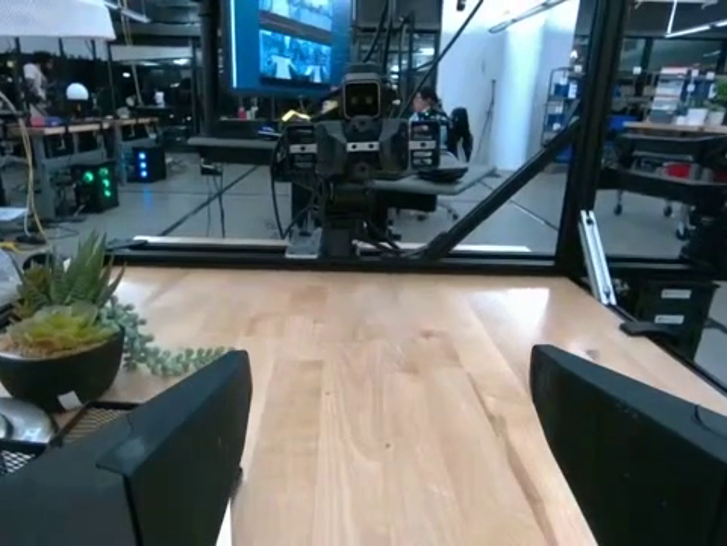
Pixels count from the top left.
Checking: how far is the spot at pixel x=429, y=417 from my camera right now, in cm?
Its depth is about 41.0 centimeters.
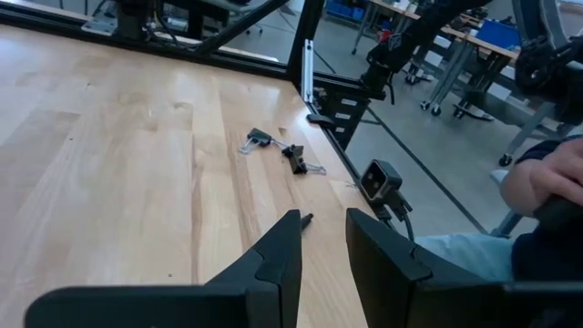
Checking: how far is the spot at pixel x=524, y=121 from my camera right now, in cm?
Its depth is about 325.6 centimeters.
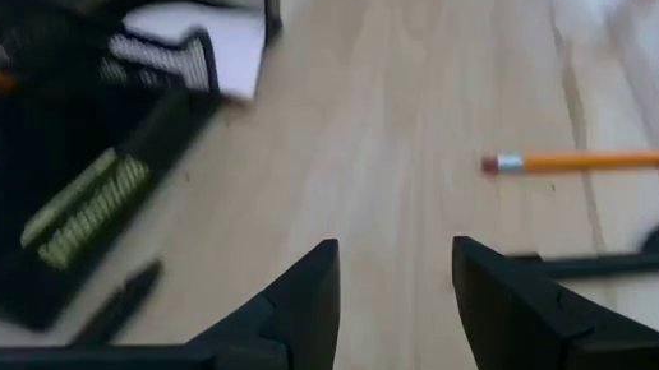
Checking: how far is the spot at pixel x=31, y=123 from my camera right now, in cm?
Its depth is about 18.9 centimeters.
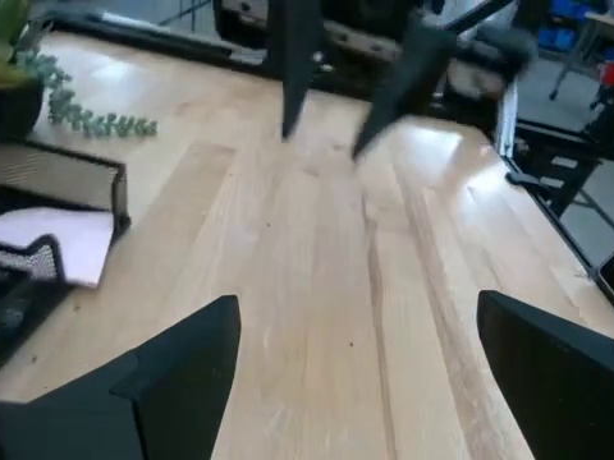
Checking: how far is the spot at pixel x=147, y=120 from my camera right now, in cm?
Its depth is about 45.2 centimeters.
